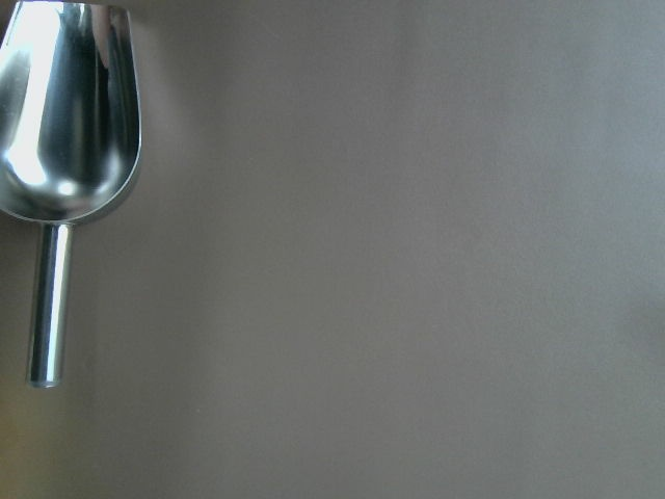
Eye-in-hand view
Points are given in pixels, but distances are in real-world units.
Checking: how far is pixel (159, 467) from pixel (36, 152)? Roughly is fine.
~23 cm
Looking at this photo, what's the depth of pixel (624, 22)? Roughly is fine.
It's roughly 35 cm from the lens.
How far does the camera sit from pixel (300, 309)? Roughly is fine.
The camera is 35 cm from pixel (300, 309).
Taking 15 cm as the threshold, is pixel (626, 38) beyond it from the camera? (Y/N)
Y
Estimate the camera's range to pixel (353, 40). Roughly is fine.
It's roughly 34 cm from the lens.
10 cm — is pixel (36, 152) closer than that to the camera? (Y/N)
N
